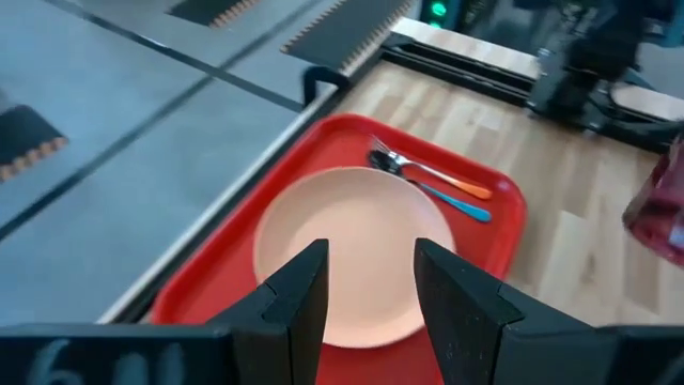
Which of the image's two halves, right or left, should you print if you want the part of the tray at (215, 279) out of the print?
right
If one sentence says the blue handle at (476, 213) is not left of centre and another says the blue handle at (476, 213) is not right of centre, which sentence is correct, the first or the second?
the first
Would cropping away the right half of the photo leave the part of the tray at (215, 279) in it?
yes
